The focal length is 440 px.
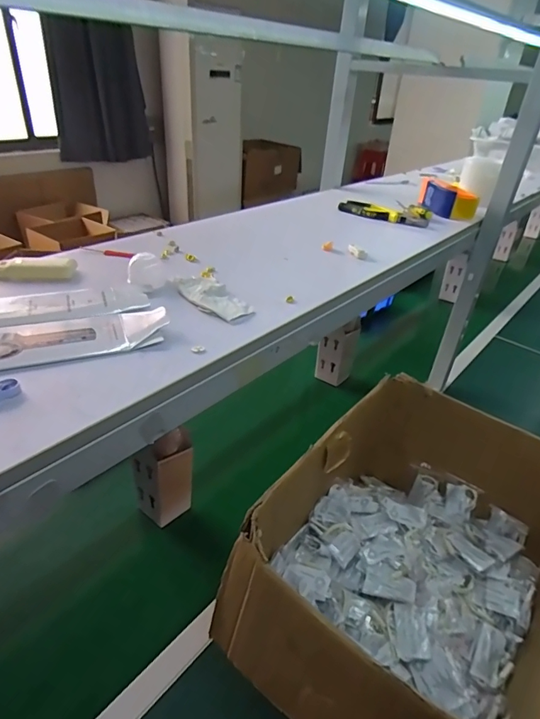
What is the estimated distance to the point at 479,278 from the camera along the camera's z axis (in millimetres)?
1094

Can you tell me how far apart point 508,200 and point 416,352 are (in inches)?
47.16

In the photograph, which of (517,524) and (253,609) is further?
(517,524)

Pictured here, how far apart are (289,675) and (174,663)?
23.9cm

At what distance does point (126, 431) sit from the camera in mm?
406

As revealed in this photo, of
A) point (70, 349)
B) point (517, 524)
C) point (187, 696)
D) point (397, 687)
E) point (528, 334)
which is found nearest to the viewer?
point (397, 687)

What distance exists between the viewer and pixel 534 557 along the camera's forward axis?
29.63 inches

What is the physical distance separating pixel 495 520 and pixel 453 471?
0.333ft

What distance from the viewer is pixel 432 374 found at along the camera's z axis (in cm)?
127.1

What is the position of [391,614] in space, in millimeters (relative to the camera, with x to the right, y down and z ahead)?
(171, 361, 625)

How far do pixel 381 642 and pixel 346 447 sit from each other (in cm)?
26.5

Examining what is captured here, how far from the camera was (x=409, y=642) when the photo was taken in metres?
0.59

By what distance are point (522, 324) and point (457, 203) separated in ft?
6.01

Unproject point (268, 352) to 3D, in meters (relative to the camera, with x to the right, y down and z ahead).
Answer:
(-0.002, -0.008, 0.538)

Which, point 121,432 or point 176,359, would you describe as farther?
point 176,359

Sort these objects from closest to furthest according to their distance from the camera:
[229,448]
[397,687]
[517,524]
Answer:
[397,687], [517,524], [229,448]

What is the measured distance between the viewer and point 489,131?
194.7cm

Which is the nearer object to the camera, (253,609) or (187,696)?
(253,609)

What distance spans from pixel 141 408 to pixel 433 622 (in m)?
0.52

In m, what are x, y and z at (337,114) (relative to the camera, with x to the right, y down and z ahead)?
(0.178, -0.650, 1.177)

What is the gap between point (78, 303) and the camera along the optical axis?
0.55 m

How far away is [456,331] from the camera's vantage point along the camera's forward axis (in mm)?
1178

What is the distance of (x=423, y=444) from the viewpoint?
0.82 metres
